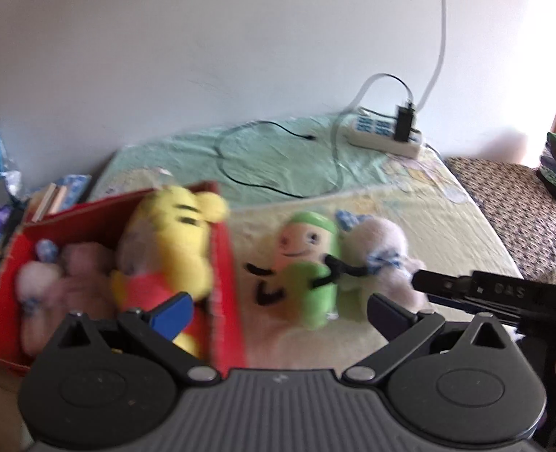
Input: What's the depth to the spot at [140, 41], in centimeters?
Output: 43.5 cm
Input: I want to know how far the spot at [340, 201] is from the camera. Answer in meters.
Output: 0.409 m
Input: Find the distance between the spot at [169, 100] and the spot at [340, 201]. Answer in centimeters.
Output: 46.3 cm
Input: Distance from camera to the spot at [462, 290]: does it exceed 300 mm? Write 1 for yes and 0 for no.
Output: 0
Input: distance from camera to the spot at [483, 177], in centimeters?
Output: 64.6 cm
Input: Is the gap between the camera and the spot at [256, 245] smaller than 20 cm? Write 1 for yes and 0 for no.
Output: 0
